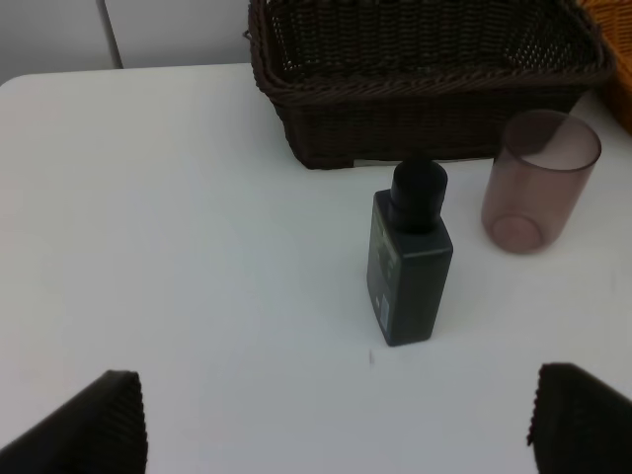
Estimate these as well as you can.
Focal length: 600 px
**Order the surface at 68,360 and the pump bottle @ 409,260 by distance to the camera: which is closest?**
The pump bottle @ 409,260

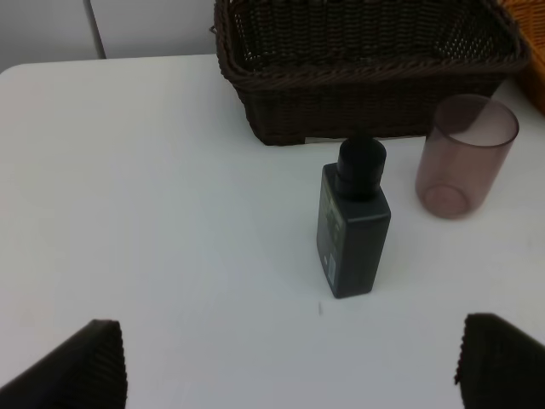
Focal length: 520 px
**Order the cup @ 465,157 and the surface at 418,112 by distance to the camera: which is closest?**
The cup @ 465,157

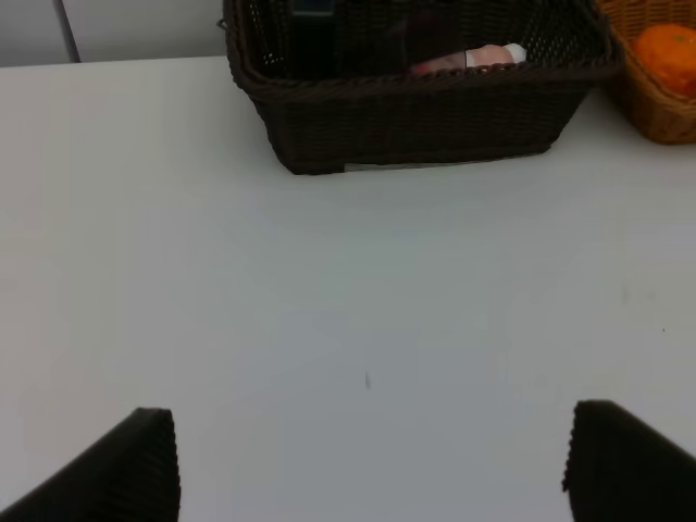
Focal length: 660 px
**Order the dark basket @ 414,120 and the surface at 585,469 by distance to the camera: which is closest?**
The surface at 585,469

